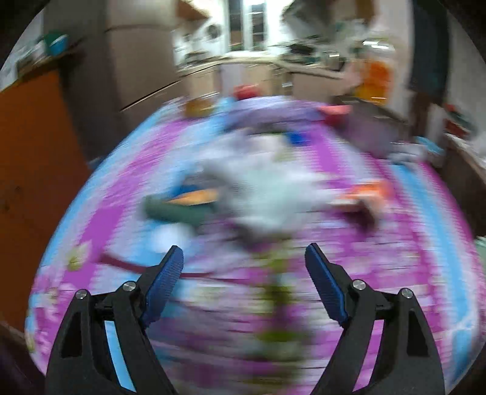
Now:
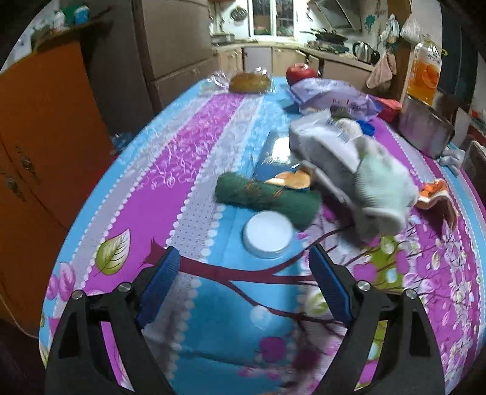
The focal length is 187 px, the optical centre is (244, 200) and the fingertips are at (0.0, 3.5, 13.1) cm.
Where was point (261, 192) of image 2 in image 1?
[170, 208]
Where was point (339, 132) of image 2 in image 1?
[241, 151]
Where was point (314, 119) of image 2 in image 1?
[229, 140]
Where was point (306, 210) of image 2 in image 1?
[198, 220]
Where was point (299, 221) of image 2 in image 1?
[195, 229]
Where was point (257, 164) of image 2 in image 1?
[182, 185]
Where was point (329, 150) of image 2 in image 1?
[217, 170]
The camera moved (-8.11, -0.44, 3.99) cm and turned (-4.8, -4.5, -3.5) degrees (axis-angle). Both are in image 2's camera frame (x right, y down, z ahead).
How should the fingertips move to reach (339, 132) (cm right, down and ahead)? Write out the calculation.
In image 1: (241, 151)
Lens distortion: too large to triangulate
Estimated depth ≈ 15.2 cm
Right of the camera ≈ 9.0 cm
Down from the camera ≈ -6.5 cm
Offset = (right, down, depth) − fingertips = (9.0, -6.5, 15.2) − (0.0, 3.5, 13.1) = (9.0, -10.0, 2.1) cm
Between the fingers? no
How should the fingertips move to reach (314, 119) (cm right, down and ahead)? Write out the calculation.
In image 1: (229, 140)
Lens distortion: too large to triangulate
Estimated depth ≈ 16.8 cm
Right of the camera ≈ 7.1 cm
Down from the camera ≈ -8.3 cm
Offset = (right, down, depth) − fingertips = (7.1, -8.3, 16.8) − (0.0, 3.5, 13.1) = (7.1, -11.8, 3.7) cm
Between the fingers? no
